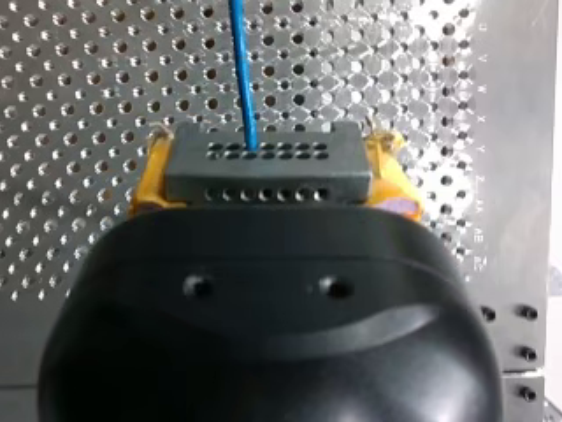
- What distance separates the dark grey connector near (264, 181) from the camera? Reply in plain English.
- The distance between the camera and the dark grey connector near (264, 181) comes out to 4.6 in.
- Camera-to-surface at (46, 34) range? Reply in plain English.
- The image puts the surface at (46, 34) at a depth of 13.9 in.
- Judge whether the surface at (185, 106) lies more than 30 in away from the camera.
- No.
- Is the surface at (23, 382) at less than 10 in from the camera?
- No.
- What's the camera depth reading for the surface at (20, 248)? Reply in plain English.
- The camera sees the surface at (20, 248) at a depth of 14.6 in.
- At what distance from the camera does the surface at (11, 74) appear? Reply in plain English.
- The distance from the camera to the surface at (11, 74) is 14.0 in.
